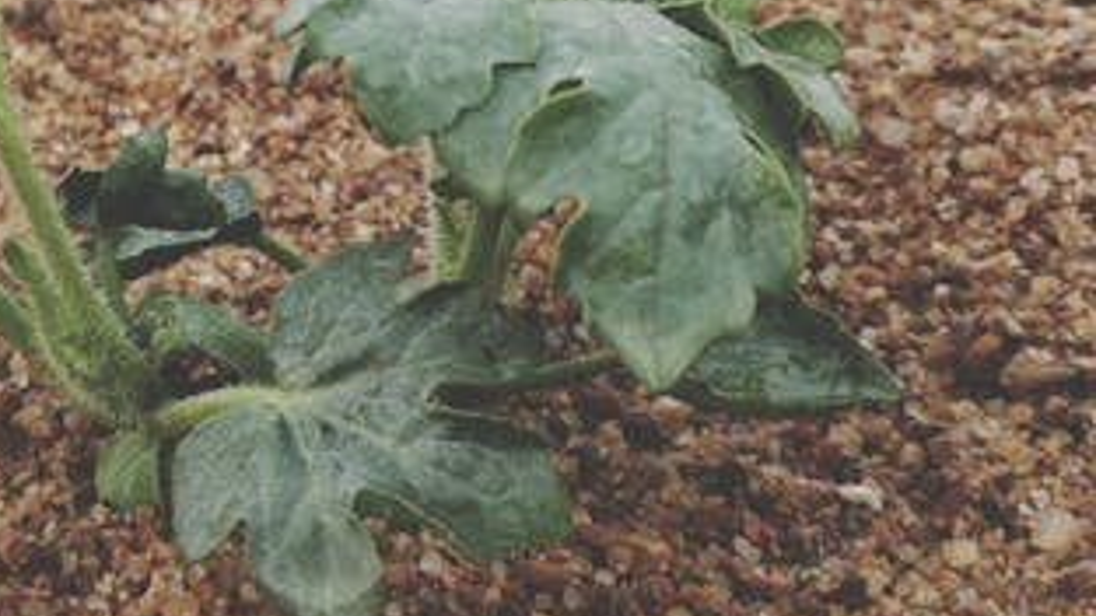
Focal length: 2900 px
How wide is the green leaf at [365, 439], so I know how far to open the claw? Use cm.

Around 4.9 centimetres

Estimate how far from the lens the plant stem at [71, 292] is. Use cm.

Around 36.8 centimetres

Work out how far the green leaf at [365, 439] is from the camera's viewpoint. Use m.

Around 0.353 metres

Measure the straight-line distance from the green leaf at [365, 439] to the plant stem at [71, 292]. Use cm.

Around 4.3 centimetres

